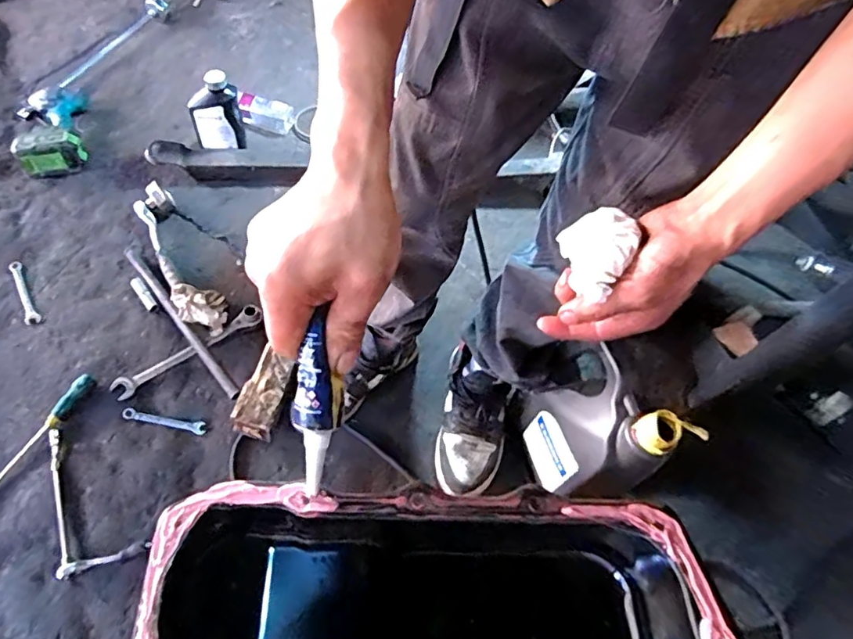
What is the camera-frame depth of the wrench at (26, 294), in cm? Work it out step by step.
Edge pixels: (12, 262), (36, 325)
Actual size parallel to the image plane ~ 13.1 cm
Size in the image = sqrt((36 - 12)**2 + (325 - 262)**2) = 67 px
Focal length ~ 550 px
Distance from the camera = focal length * actual size / size in the image = 550 * 13.1 / 67 = 107.5 cm
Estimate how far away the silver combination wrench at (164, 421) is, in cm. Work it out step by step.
Edge pixels: (121, 413), (207, 430)
Actual size parallel to the image plane ~ 14.8 cm
Size in the image = sqrt((207 - 121)**2 + (430 - 413)**2) = 88 px
Distance from the camera = focal length * actual size / size in the image = 550 * 14.8 / 88 = 92.5 cm
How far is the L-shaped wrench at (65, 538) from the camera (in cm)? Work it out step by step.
Edge pixels: (57, 428), (66, 580)
Actual size parallel to the image plane ~ 22.8 cm
Size in the image = sqrt((66 - 57)**2 + (580 - 428)**2) = 152 px
Distance from the camera = focal length * actual size / size in the image = 550 * 22.8 / 152 = 82.5 cm
